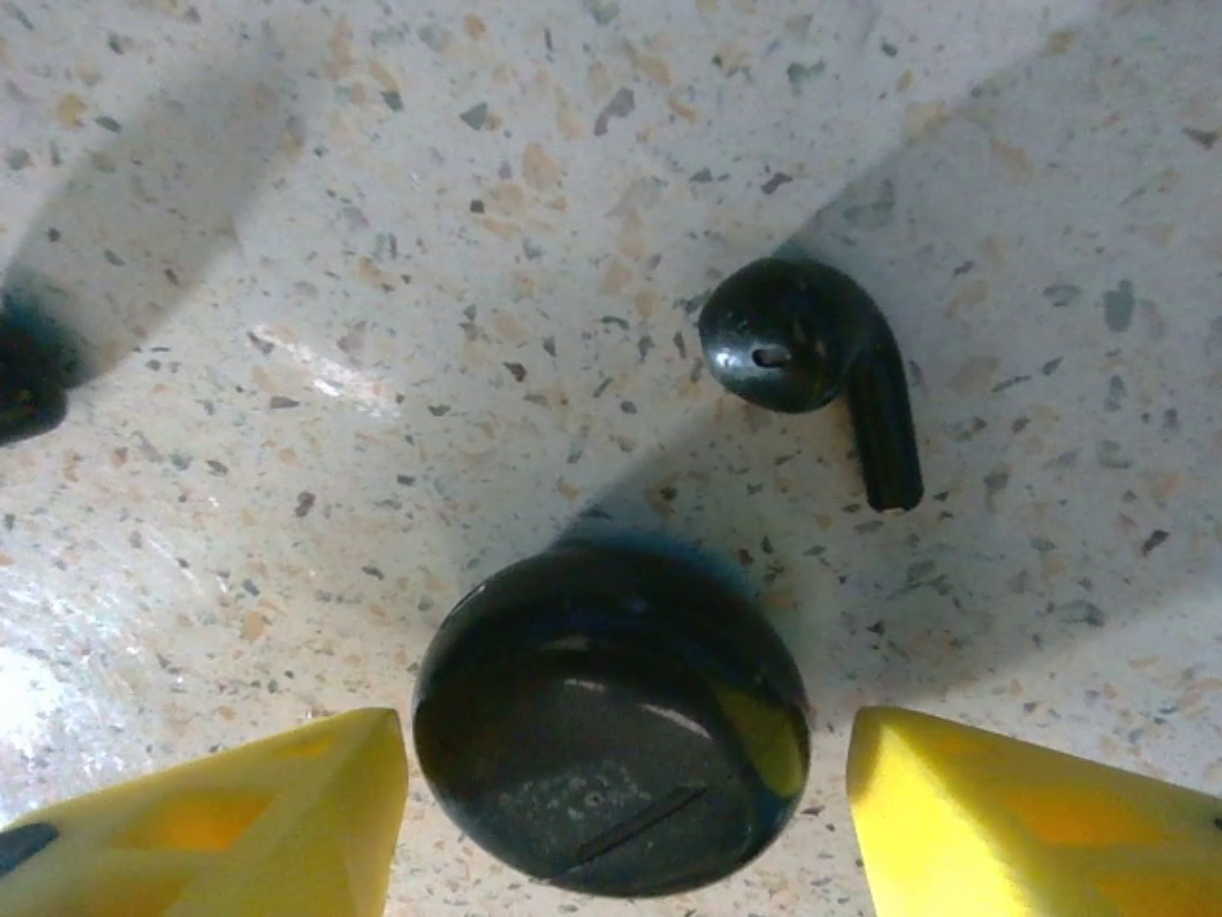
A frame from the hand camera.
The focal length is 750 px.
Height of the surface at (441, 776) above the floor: 0.8 in.
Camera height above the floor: 3.2 in.
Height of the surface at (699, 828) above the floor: 0.8 in.
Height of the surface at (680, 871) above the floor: 0.8 in.
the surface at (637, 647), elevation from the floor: 0.7 in.
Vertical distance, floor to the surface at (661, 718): 0.8 in.
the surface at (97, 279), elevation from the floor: 0.0 in.
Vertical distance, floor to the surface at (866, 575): 0.0 in.
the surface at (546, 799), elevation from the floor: 0.8 in.
